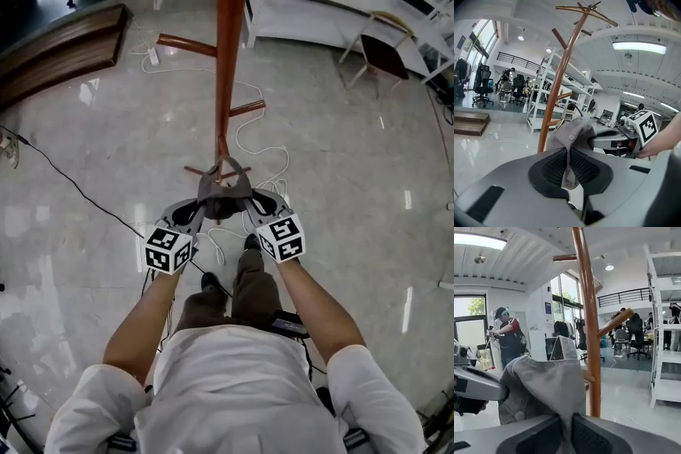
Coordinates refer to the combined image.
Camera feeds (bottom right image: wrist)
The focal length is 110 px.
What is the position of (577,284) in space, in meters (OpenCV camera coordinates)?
(0.553, -3.355, 6.090)

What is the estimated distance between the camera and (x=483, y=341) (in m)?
2.702

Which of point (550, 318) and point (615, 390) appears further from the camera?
point (550, 318)

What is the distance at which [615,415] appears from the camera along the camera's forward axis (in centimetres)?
98.6

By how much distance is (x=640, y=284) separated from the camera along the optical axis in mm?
5664

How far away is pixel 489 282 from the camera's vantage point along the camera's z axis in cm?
248.9

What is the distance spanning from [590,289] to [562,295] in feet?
17.496

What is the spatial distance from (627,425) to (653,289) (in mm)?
1906

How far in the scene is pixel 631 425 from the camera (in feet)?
2.607

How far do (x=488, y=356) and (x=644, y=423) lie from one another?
3772 mm

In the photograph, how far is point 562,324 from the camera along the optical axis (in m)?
4.520

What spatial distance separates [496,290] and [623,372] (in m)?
3.867

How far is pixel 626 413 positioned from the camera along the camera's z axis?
0.993 meters

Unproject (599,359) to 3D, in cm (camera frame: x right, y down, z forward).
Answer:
(7.7, 4.4, 24.8)

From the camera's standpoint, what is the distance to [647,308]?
5.746 metres

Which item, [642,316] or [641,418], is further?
[642,316]

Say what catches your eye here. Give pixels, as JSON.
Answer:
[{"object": "cap", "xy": [545, 385]}]

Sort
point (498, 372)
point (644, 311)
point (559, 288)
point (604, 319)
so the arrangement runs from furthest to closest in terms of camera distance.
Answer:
point (604, 319), point (644, 311), point (559, 288), point (498, 372)
